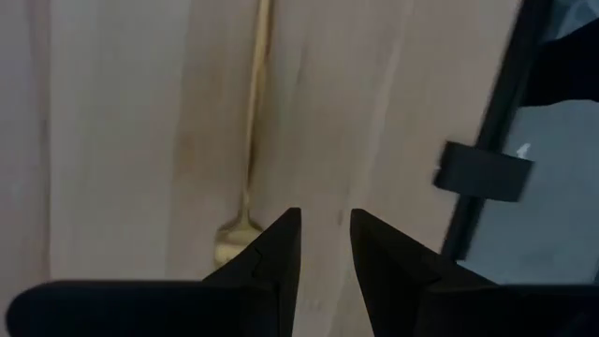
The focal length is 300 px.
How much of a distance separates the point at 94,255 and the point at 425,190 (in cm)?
17.1

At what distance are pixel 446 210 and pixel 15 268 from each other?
0.711 feet

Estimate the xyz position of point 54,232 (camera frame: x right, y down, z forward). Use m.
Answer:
(-0.105, 0.026, 0.128)

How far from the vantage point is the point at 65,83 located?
0.380ft

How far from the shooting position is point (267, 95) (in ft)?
0.450

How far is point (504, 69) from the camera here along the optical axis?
0.166 meters

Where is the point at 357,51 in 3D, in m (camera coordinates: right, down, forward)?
(0.027, -0.057, 0.143)

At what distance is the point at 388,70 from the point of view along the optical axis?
5.89 inches

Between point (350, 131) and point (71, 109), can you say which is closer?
point (71, 109)

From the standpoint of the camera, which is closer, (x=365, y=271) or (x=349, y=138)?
(x=365, y=271)

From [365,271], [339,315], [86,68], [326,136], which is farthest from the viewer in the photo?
[339,315]

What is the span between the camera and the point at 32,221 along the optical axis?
12.4 centimetres

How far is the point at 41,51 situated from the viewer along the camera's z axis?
0.111 metres

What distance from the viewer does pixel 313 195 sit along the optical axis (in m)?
0.156

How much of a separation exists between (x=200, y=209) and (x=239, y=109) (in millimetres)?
50

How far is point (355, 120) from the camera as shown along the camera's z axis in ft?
0.498

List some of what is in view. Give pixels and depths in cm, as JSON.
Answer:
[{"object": "black frame rail", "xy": [487, 140], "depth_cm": 17.5}]
